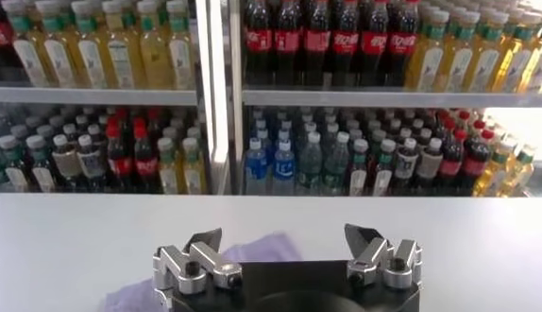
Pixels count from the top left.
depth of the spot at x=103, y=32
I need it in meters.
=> 0.75 m
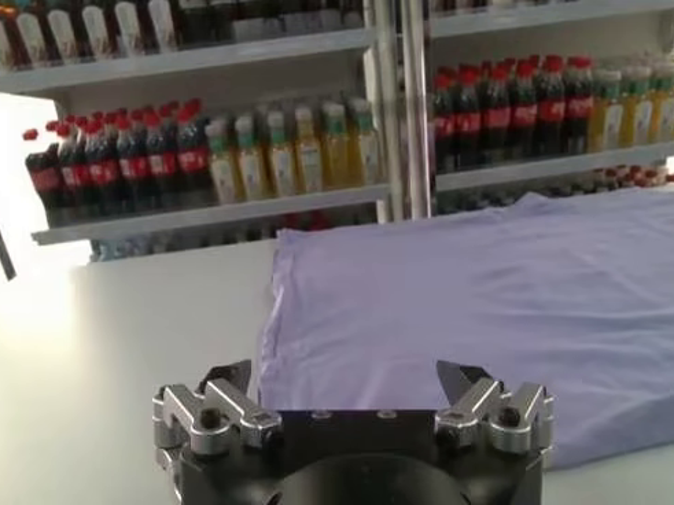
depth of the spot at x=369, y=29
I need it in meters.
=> 1.02 m
